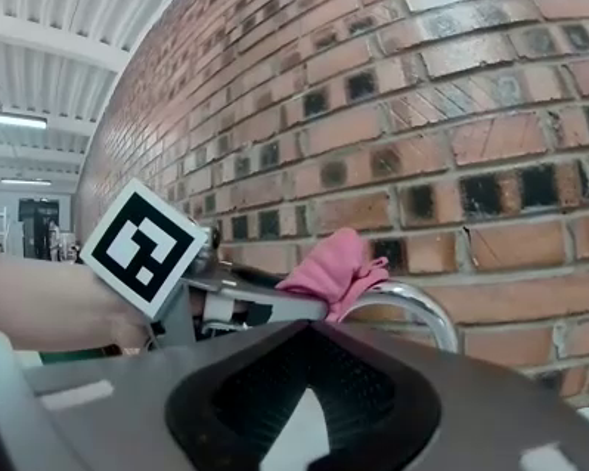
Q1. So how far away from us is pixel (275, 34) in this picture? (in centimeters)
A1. 35.3 centimeters

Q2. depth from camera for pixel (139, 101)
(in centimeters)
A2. 87.6 centimeters

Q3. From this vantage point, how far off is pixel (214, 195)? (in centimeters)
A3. 47.5 centimeters

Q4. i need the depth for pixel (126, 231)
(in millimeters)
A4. 122 millimeters

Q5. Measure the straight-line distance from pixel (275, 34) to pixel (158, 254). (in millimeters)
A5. 480 millimeters

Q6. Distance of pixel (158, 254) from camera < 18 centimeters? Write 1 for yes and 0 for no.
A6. 1

